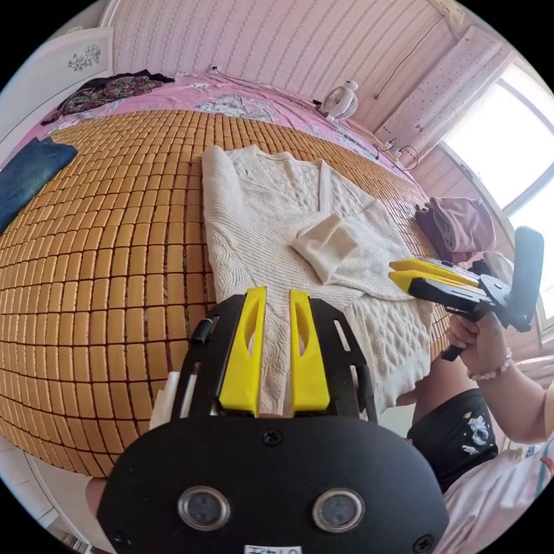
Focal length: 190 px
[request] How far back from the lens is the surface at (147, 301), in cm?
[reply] 19.0 centimetres
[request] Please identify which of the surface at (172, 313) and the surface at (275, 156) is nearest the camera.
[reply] the surface at (172, 313)
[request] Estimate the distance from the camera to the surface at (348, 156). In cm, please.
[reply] 67.2 centimetres
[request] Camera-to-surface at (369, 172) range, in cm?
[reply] 68.7 centimetres
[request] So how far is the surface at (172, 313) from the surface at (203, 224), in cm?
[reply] 14.0 centimetres
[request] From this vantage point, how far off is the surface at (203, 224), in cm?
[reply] 26.6 centimetres
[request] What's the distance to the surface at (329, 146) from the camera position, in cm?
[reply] 65.1 centimetres
